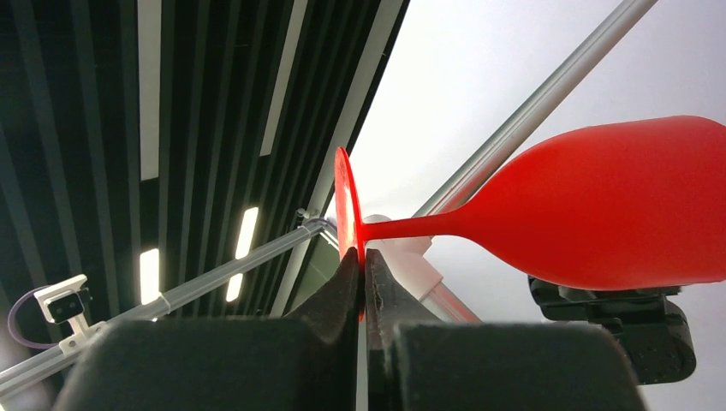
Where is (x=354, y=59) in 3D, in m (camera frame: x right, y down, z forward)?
(-0.082, -0.980, 2.412)

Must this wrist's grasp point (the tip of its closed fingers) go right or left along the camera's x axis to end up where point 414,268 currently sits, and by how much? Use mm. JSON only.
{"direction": "right", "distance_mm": 31}

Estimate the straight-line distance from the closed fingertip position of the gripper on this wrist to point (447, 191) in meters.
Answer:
0.116

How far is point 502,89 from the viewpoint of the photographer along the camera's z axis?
664 mm

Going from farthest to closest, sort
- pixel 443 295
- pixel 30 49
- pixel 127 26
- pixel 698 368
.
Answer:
pixel 127 26
pixel 30 49
pixel 698 368
pixel 443 295

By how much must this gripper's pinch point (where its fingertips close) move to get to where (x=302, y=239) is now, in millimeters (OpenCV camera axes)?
(-174, 63, 865)

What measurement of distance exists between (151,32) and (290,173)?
4.577 feet

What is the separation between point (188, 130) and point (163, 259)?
38.30 inches

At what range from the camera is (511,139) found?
0.845 ft

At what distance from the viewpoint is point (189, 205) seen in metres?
2.216

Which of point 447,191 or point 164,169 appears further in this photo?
point 164,169

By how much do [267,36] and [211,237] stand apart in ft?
4.640

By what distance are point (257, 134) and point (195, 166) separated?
40.2 cm

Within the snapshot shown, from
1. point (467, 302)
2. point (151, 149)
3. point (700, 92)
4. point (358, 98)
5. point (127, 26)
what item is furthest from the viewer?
point (358, 98)

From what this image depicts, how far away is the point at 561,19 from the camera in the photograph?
572 mm

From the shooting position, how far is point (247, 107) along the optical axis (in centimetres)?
203.7

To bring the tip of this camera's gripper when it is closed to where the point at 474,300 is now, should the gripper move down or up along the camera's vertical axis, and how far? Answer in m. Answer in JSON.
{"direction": "down", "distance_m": 0.191}

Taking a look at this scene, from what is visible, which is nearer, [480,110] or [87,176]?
[480,110]

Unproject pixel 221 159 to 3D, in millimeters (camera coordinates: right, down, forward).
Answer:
(-854, -294, 2174)

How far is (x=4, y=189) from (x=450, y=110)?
170.5 cm

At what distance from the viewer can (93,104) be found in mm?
1452

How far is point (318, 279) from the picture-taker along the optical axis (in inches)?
140.71

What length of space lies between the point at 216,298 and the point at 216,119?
1.936m

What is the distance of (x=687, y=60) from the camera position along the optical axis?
0.494 meters

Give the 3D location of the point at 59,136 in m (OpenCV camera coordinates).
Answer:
(-1.221, -0.291, 1.456)

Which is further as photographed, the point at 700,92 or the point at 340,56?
the point at 340,56

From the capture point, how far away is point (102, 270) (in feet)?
6.667
